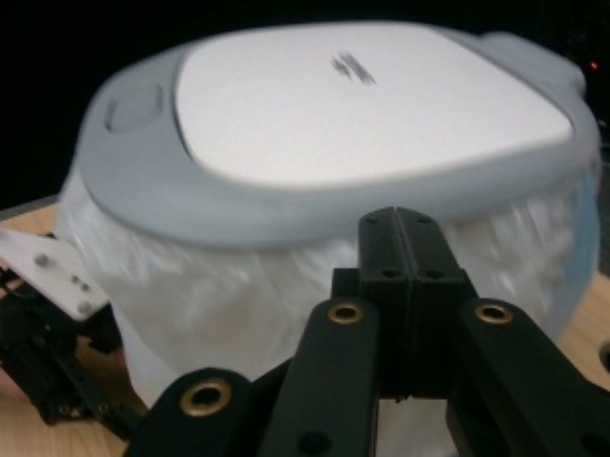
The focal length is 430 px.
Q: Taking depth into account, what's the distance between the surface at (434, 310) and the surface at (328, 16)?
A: 146.9 centimeters.
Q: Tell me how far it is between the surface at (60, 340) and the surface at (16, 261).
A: 6.8 centimeters.
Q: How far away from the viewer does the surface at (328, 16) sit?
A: 137.1 centimeters.
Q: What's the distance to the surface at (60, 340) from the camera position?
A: 29.2 centimeters.
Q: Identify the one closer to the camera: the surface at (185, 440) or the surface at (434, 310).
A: The surface at (185, 440).
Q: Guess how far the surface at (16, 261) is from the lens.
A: 25.0 centimeters.
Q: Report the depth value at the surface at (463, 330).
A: 6.9 centimeters.
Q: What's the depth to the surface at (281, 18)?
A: 136.8 centimeters.
